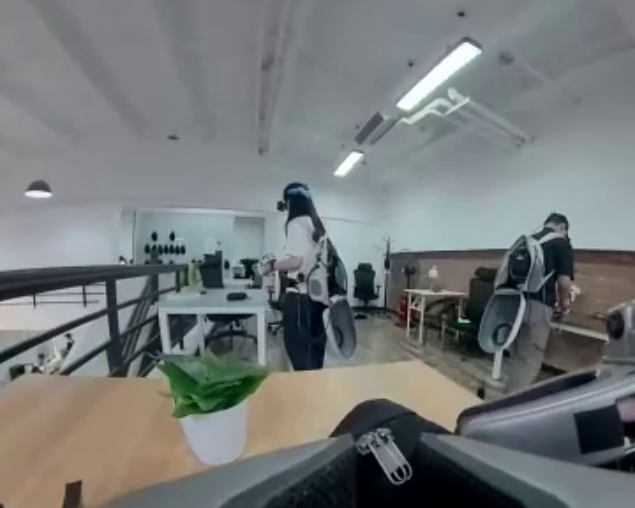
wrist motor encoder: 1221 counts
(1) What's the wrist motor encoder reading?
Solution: The wrist motor encoder reads 1221 counts.
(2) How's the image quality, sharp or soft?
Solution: It's fairly soft and low-res, with fine detail smeared in the background.
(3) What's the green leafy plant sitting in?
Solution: The green leafy plant is in a white pot.
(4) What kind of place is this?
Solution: An indoor office or workshop space
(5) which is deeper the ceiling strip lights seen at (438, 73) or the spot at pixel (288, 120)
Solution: the spot at pixel (288, 120)
